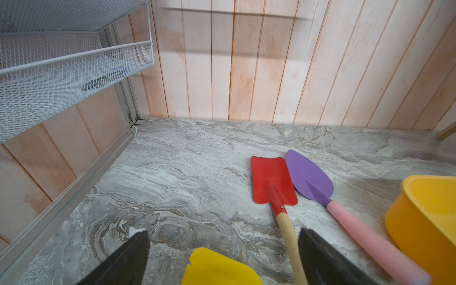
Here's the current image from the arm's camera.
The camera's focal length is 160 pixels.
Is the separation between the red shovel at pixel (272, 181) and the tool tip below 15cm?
No

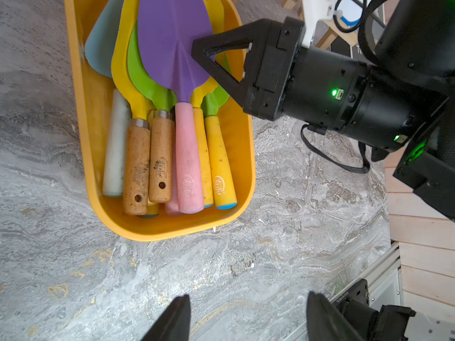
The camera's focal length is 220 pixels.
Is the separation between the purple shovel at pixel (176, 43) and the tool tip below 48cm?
Yes

